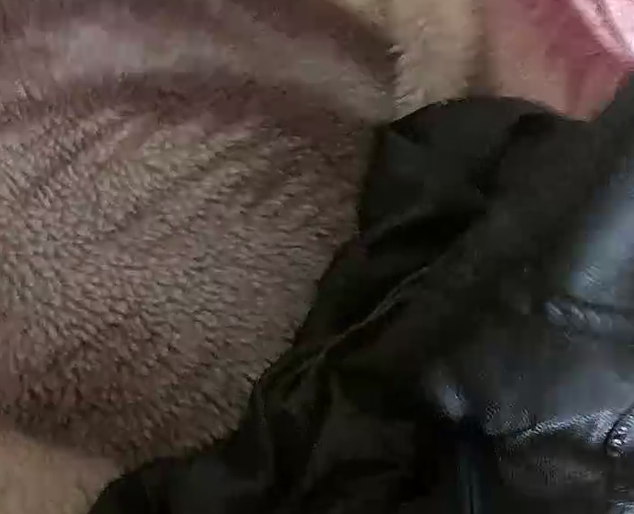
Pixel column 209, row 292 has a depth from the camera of 121mm.
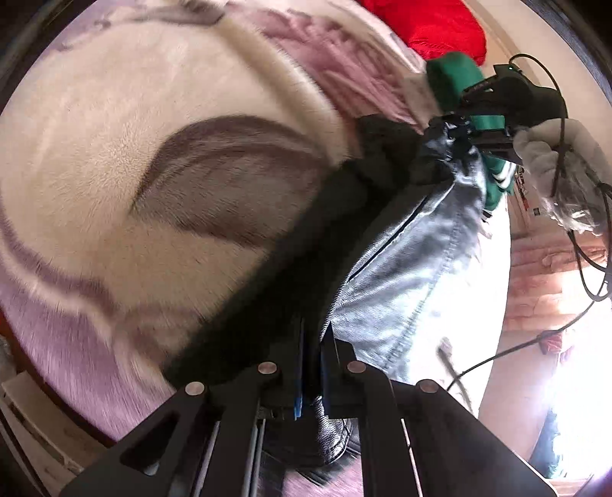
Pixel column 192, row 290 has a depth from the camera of 142mm.
